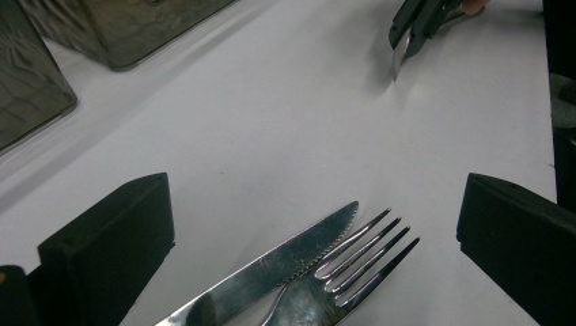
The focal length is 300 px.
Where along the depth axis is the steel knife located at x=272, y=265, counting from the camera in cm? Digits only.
12.5
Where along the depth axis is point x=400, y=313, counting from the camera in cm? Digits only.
12.1
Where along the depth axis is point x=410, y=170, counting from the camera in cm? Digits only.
16.6
